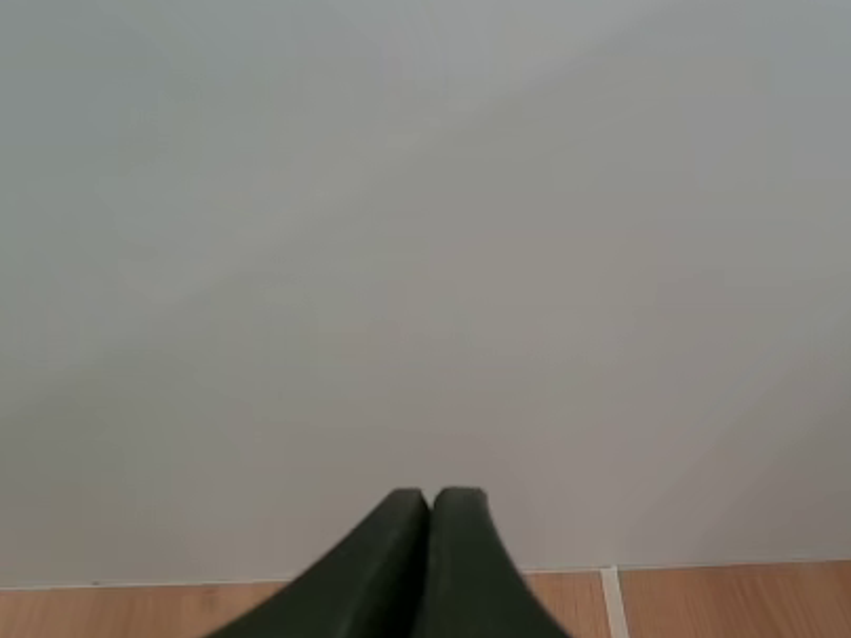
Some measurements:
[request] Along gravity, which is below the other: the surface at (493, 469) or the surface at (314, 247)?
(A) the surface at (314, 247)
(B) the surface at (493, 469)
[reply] (B) the surface at (493, 469)
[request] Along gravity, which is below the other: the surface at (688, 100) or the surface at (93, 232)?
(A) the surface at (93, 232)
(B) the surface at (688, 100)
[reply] (A) the surface at (93, 232)
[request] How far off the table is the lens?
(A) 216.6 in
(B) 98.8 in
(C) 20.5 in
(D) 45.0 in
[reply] (C) 20.5 in
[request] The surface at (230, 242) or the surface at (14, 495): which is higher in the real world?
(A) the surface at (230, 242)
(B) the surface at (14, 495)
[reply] (A) the surface at (230, 242)
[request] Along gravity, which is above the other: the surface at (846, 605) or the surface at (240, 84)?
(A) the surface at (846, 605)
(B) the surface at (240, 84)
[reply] (B) the surface at (240, 84)
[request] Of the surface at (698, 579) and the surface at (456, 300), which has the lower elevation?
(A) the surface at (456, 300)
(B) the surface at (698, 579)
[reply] (B) the surface at (698, 579)
